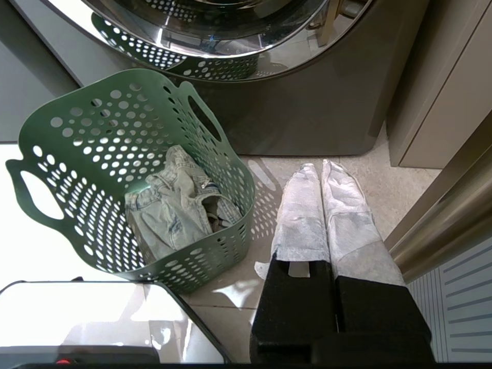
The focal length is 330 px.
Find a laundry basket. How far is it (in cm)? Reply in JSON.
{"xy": [97, 137], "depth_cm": 69.6}
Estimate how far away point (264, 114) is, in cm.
71.1
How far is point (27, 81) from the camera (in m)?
0.710
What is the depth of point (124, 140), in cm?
73.6
